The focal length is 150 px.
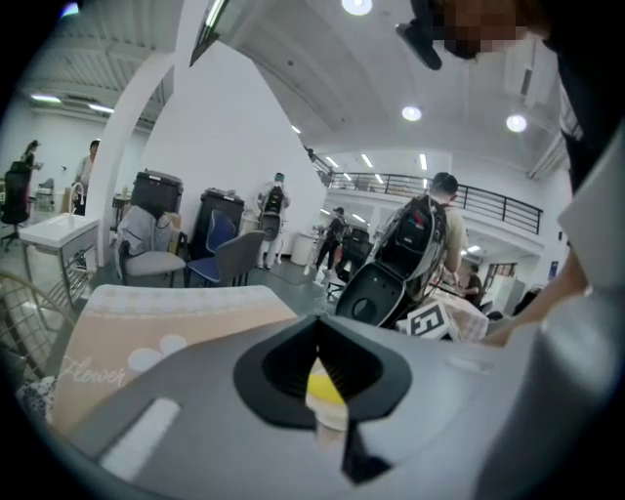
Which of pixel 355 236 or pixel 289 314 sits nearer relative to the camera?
pixel 289 314

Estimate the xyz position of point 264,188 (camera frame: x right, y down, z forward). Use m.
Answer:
(-0.998, -1.129, 2.788)

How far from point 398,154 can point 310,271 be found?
7345mm

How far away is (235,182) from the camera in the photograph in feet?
7.663

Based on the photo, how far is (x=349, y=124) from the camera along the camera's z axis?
18.566 feet

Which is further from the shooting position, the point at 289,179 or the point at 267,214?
the point at 289,179

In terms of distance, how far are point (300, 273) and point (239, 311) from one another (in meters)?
2.682

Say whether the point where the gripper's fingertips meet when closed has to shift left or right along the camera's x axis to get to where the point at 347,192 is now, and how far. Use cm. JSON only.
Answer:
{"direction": "right", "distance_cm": 139.2}

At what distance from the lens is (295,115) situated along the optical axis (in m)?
5.834

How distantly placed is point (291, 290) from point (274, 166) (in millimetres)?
2461

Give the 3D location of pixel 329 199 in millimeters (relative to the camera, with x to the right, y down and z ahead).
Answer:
(742, -2101, 6662)

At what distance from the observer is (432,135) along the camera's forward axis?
4.071m

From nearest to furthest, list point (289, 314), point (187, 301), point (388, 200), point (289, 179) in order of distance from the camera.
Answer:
1. point (187, 301)
2. point (289, 314)
3. point (289, 179)
4. point (388, 200)

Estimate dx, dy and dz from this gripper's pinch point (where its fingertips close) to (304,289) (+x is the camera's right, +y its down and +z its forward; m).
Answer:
(-0.166, 0.701, 2.299)

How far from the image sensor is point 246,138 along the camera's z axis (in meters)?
2.180

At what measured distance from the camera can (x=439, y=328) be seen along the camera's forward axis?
0.128 metres

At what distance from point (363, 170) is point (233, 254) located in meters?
9.445

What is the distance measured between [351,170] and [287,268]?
25.928 ft

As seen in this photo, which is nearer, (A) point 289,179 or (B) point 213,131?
(B) point 213,131

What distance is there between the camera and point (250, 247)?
105.0cm

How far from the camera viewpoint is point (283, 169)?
9.784 feet

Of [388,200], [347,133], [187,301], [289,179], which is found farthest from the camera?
[347,133]

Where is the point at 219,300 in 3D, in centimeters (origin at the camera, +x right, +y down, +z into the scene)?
(-31.2, 18.4, 42.1)

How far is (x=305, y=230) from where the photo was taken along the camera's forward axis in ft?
13.254

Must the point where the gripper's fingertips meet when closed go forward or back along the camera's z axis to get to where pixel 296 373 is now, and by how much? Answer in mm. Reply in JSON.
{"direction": "back", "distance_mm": 37}

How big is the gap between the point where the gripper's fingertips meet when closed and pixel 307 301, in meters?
2.096

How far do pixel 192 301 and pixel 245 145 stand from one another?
283.5 cm
